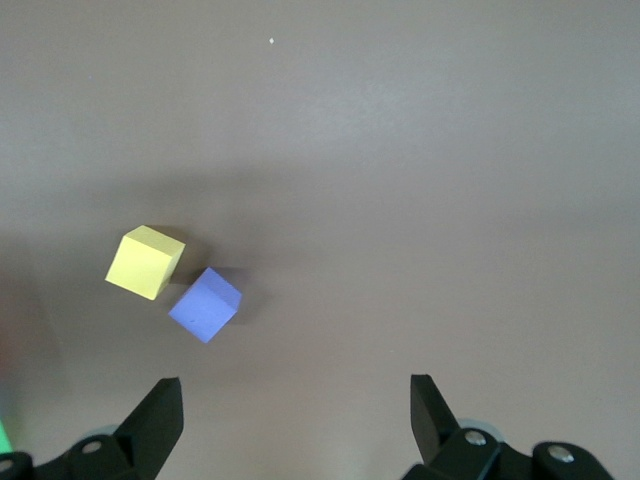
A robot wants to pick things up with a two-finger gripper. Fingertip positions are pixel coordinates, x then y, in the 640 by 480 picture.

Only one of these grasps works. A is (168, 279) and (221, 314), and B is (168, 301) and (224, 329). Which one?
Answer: B

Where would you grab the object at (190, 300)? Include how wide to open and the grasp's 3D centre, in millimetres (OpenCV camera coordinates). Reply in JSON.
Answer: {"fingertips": [[182, 282], [231, 322]], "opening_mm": 81, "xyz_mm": [-150, 80, 505]}

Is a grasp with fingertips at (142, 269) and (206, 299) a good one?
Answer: No

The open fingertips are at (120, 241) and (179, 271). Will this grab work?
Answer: Yes

